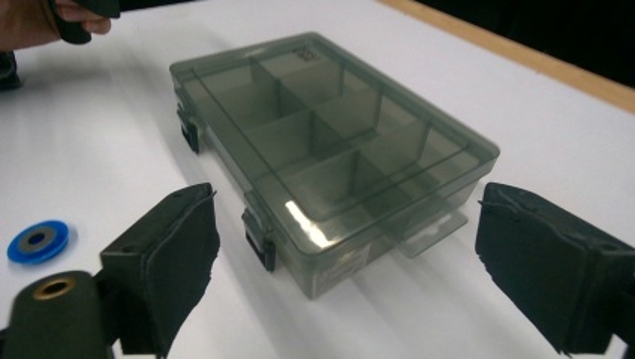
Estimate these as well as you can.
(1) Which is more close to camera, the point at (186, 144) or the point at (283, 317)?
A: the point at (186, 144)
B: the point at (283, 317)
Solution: B
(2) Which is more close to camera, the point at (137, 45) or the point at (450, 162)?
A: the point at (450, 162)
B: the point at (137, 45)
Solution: A
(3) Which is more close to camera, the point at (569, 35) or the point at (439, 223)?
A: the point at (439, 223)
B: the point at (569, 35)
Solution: A
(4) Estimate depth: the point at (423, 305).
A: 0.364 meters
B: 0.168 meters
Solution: B
